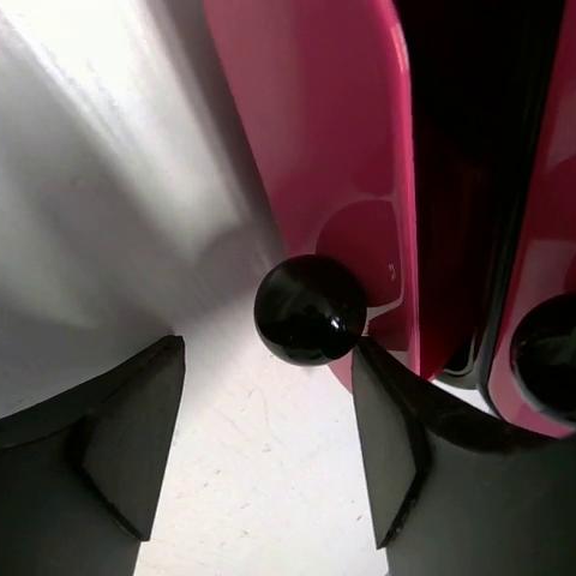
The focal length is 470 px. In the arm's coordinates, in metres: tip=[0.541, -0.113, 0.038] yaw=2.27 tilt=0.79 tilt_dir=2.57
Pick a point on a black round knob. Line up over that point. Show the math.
Black round knob: pixel (310, 309)
Spot straight below the gripper: (223, 314)
Offset right in the picture ~ -0.002 m
Offset up in the picture ~ 0.029 m
Picture right, in the arm's axes = (cos(yaw), sin(yaw)) = (cos(2.27), sin(2.27)) = (-0.644, 0.765)
Picture up, in the arm's axes = (-sin(yaw), cos(yaw)) = (-0.765, -0.644)
Move = offset right * picture right + offset up * picture up = -0.002 * (-0.644, 0.765) + 0.029 * (-0.765, -0.644) = (-0.021, -0.020) m
Goal = tip + move = (0.541, -0.113) + (-0.021, -0.020) = (0.520, -0.133) m
Length of the move = sqrt((-0.021)**2 + (-0.020)**2) = 0.029 m
Lined up already (within 0.02 m)? 0.029 >= 0.02, so no
